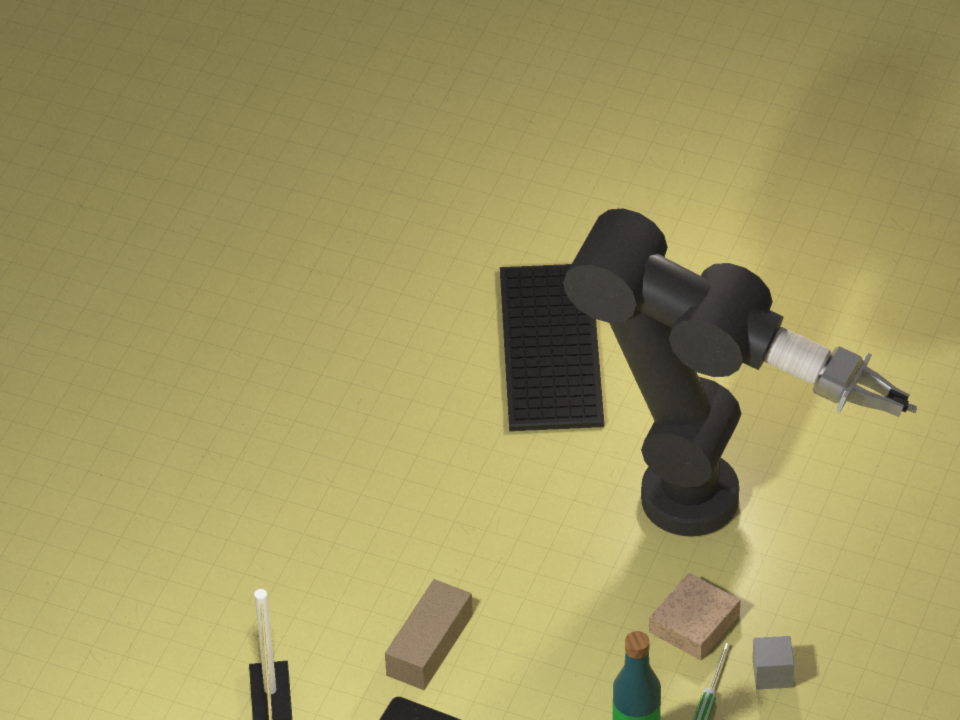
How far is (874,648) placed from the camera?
206.86 inches

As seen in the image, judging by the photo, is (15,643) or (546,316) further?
(546,316)

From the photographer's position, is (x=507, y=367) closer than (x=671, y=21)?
Yes

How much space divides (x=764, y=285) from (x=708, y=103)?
0.84 m

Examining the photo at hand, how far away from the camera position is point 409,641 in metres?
5.22

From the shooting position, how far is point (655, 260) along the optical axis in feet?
16.83

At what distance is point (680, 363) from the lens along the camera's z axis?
17.143 feet

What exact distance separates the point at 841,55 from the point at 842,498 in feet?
2.84

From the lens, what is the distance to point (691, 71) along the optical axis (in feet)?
19.66

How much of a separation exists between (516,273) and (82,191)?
657 millimetres

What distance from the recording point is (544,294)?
5.67 meters

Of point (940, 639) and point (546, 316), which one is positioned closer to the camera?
point (940, 639)

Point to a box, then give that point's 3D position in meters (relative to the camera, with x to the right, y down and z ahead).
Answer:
(694, 616), at (0.279, 0.333, 5.255)

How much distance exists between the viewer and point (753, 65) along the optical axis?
599.9cm

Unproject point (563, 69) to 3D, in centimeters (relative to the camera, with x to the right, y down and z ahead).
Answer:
(12.4, -43.1, 600.3)

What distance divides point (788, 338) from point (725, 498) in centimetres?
34.5

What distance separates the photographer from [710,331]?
509.4 centimetres

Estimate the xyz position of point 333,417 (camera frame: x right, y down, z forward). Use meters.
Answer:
(-0.201, 0.079, 5.548)

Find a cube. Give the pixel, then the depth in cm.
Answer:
(773,662), 518.2 cm
